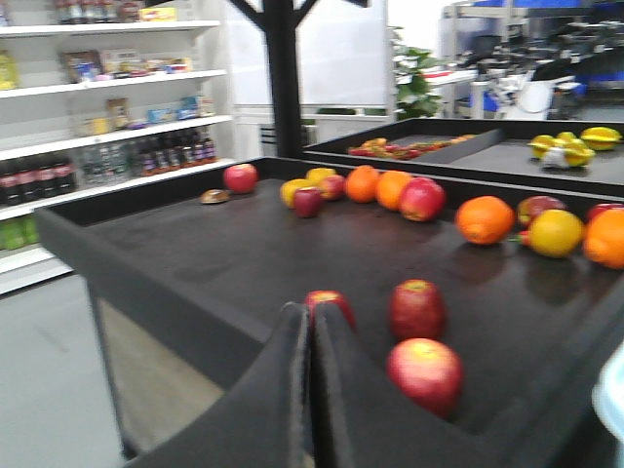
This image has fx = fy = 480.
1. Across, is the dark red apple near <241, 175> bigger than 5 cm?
yes
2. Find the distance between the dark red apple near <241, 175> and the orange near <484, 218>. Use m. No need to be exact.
About 0.74 m.
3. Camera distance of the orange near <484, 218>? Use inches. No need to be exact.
Somewhere near 34 in.
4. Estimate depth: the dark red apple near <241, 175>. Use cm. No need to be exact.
Its depth is about 139 cm.
